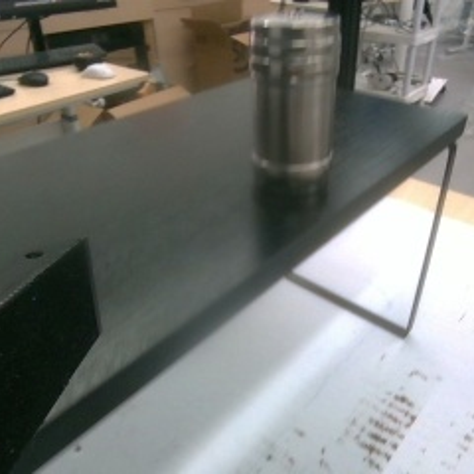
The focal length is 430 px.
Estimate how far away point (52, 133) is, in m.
1.64
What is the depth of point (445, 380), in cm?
38.1
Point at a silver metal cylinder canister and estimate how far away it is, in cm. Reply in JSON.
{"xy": [293, 64], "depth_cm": 18.0}
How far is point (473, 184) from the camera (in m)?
2.06
